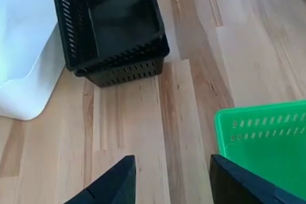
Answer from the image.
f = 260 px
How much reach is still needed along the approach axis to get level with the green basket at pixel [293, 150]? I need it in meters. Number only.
0.150

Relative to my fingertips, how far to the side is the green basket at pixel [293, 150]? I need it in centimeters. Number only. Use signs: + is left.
-14.2

